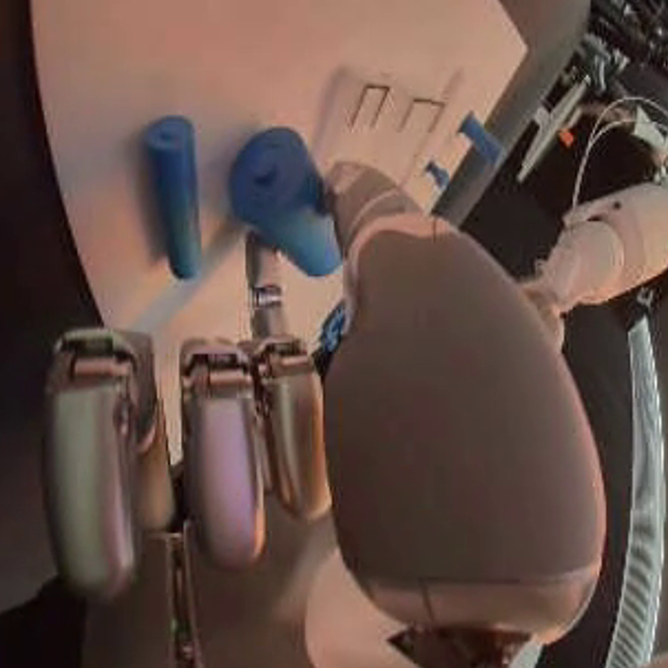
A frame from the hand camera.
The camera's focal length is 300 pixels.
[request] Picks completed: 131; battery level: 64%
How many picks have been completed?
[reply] 131 picks have been completed.
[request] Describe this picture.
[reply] A robotic hand with metallic fingers reaches over a pale surface, holding one blue piece while another slimmer blue piece lies nearby.
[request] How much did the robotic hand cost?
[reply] Can't tell from the photo.
[request] Please report the distance between the lens and pixel 297,317.
[reply] 273mm.
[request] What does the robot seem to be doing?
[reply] It seems to be grasping a blue object with its fingers.
[request] what depth is pixel 370,7 at
[reply] 91mm.
